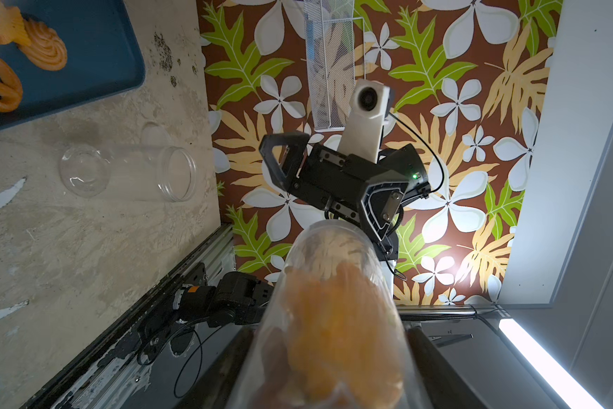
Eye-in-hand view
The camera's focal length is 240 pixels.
tool tip to the blue tray near (103, 71), distance please
Answer:
16.6 inches
